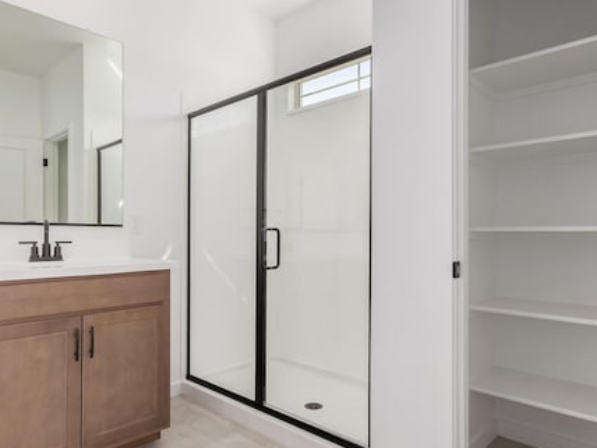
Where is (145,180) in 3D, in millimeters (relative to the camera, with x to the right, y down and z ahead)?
(-963, -270, 2753)

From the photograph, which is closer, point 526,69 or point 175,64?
point 526,69

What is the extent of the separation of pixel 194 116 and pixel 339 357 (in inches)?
71.3

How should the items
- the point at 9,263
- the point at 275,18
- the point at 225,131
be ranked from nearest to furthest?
the point at 9,263 → the point at 225,131 → the point at 275,18

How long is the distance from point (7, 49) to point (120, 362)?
167 centimetres

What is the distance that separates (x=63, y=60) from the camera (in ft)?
7.87

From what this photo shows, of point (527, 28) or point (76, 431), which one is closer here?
point (76, 431)

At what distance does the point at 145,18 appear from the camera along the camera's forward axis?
279 cm

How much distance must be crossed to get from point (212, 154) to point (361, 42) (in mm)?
1294

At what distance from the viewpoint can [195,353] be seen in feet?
9.41

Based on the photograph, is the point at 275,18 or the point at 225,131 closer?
the point at 225,131

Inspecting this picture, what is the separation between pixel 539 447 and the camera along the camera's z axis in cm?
219

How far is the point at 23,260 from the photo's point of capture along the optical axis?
2.20 meters

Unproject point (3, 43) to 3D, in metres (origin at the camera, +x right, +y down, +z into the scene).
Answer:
(-1.48, -0.90, 2.21)

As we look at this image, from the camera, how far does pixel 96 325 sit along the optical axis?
6.17 ft

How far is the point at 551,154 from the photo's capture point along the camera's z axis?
212 centimetres

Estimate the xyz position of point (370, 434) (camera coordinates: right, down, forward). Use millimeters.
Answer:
(300, 884, 1812)

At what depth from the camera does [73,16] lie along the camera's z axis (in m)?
2.45

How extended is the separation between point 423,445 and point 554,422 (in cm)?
100

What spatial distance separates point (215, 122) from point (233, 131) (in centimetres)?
19

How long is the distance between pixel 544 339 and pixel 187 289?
211 cm

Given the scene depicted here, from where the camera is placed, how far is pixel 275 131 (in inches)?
97.2

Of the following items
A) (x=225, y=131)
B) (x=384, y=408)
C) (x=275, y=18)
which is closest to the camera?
(x=384, y=408)
